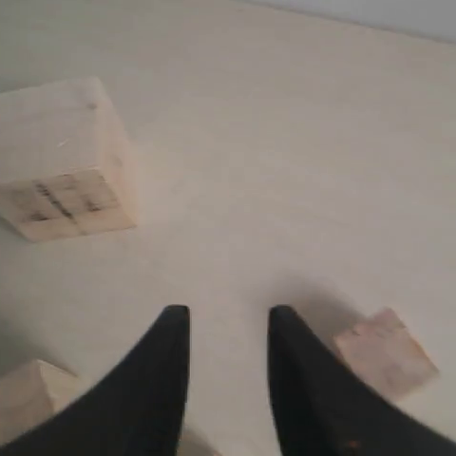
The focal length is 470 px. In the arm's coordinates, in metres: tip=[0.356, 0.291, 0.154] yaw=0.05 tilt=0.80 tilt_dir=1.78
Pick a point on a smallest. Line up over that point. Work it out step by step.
Smallest: at (386, 353)
Going straight down, the gripper lands at: (268, 388)
Gap right in the picture ≈ 0.065 m
Gap up in the picture ≈ 0.015 m
Picture right, in the arm's axes = (cos(yaw), sin(yaw)) = (cos(0.05), sin(0.05)) = (0.999, 0.050)
Picture up, in the arm's axes = (-sin(yaw), cos(yaw)) = (-0.050, 0.999)
Move = gap right × picture right + gap up × picture up = 0.065 × (0.999, 0.050) + 0.015 × (-0.050, 0.999) = (0.064, 0.018) m
New position = tip + move = (0.356, 0.291) + (0.064, 0.018) = (0.420, 0.309) m
Length of the move = √(0.064² + 0.018²) = 0.066 m
Lined up already (within 0.02 m)? 0.066 ≥ 0.02, so no
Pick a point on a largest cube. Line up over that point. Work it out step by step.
Largest cube: at (54, 157)
Going straight down, the gripper lands at: (268, 388)
Gap right in the picture ≈ -0.123 m
Gap up in the picture ≈ 0.129 m
Picture right, in the arm's axes = (cos(yaw), sin(yaw)) = (cos(0.05), sin(0.05)) = (0.999, 0.050)
Picture up, in the arm's axes = (-sin(yaw), cos(yaw)) = (-0.050, 0.999)
Move = gap right × picture right + gap up × picture up = -0.123 × (0.999, 0.050) + 0.129 × (-0.050, 0.999) = (-0.129, 0.123) m
New position = tip + move = (0.356, 0.291) + (-0.129, 0.123) = (0.227, 0.414) m
Length of the move = √((-0.129)² + 0.123²) = 0.178 m
Lined up already (within 0.02 m)? 0.178 ≥ 0.02, so no
